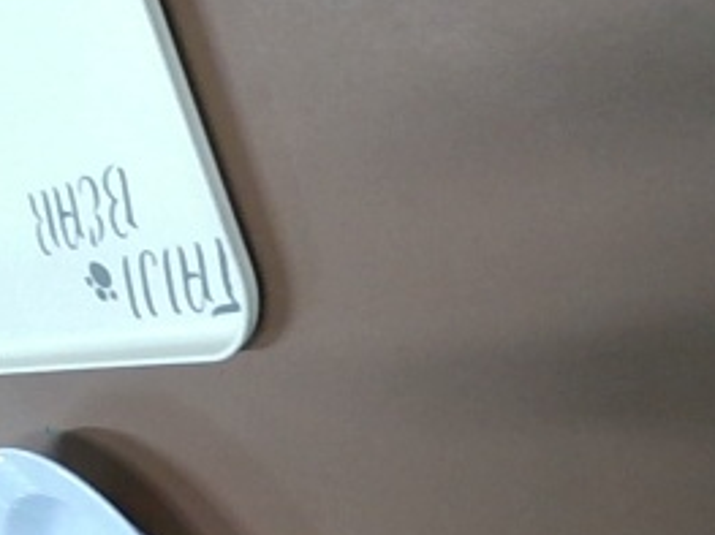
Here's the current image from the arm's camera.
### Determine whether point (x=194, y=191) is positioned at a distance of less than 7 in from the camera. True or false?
false

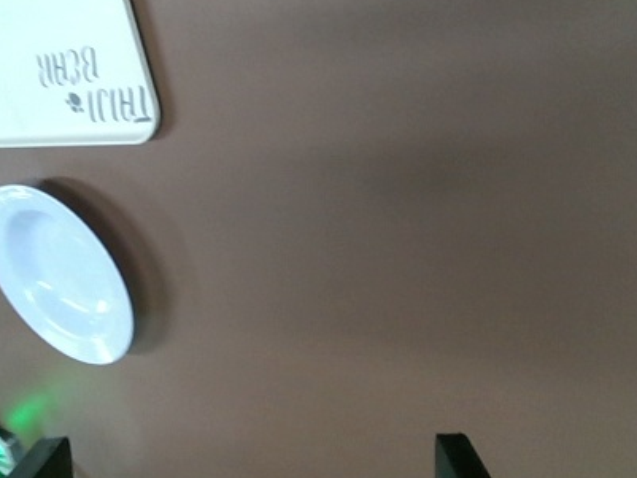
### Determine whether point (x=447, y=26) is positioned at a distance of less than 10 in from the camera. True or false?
false

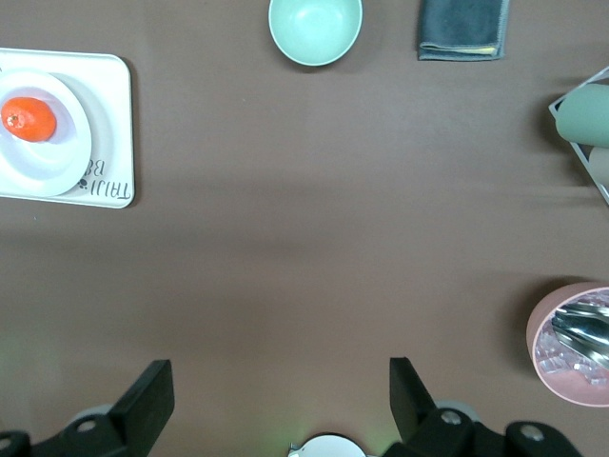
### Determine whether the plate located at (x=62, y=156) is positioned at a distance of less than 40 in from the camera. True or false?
true

